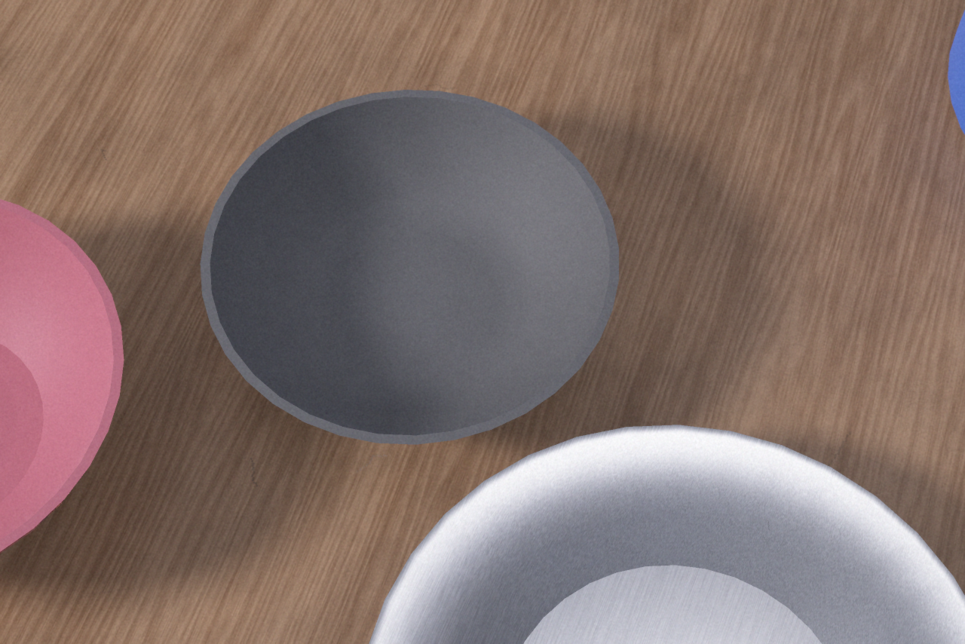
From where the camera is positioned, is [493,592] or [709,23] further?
[709,23]

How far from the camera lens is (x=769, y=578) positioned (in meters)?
0.492

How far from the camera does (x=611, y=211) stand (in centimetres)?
56.4

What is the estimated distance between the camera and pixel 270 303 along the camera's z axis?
1.746ft

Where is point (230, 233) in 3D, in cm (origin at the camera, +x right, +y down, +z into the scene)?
(-8.0, -2.8, 52.7)

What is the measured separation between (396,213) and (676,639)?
17.2cm

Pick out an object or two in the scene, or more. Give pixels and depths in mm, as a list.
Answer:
- bowl (409, 267): 548 mm

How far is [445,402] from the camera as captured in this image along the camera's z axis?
0.520 metres

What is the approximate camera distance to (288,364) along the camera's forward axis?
0.519 meters

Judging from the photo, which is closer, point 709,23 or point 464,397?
point 464,397

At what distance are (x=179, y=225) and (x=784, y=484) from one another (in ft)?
0.719

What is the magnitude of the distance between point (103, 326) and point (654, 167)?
19.6 cm

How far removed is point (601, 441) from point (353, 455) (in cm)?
7.9

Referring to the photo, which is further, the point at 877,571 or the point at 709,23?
the point at 709,23

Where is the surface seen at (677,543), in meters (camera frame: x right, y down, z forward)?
(0.058, 0.066, 0.496)

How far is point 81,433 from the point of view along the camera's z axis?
1.635 ft

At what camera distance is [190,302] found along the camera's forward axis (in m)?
0.545

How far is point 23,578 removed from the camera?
19.55 inches
